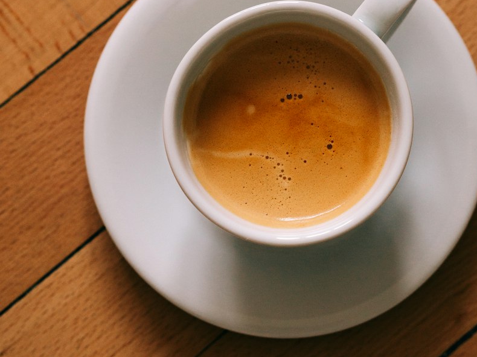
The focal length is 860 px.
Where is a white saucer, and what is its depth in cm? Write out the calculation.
Position in the image: (250, 265)
Opposite edges: (108, 40), (446, 254)
Apparent size = √((446 - 108)² + (254 - 40)²) = 400 px
Actual size ≈ 12.0 cm
Depth = focal length · actual size / apparent size = 860 · 12.0 / 400 = 25.8 cm
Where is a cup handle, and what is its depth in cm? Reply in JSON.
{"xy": [390, 0], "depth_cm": 22.9}
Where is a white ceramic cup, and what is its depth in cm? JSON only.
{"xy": [354, 32], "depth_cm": 23.2}
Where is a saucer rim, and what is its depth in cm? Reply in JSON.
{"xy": [247, 321], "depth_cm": 25.7}
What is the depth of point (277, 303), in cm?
25.8
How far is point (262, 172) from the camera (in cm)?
25.1
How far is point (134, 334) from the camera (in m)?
0.284
